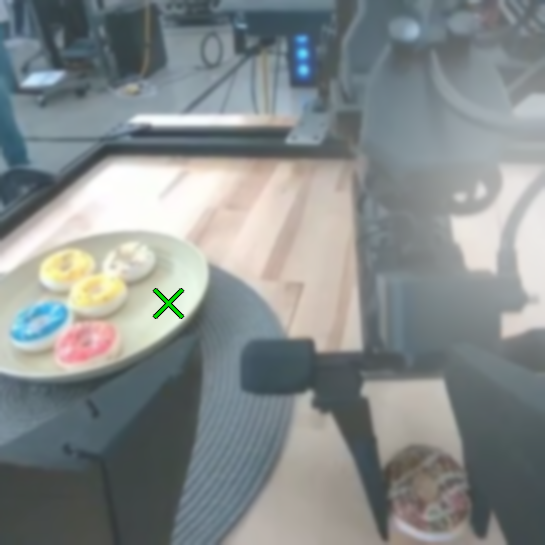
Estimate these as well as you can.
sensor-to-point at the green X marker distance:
17.0 in
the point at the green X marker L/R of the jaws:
left
